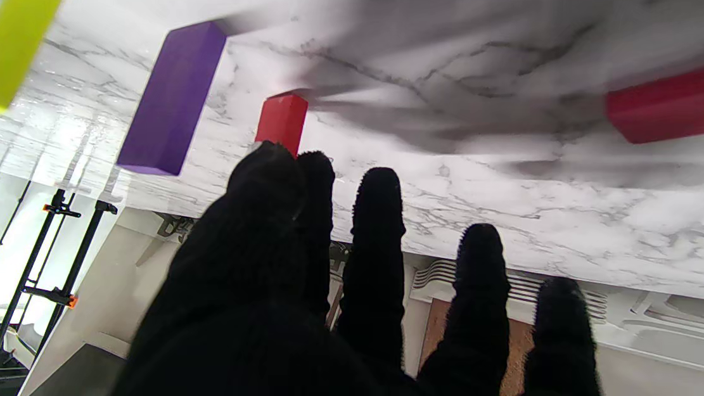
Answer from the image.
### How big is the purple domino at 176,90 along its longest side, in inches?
1.7 in.

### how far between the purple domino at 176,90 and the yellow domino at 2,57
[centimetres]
3.3 cm.

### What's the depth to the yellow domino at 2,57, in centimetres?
6.1 cm.

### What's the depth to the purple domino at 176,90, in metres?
0.090 m.

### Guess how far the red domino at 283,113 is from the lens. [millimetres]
119 mm.

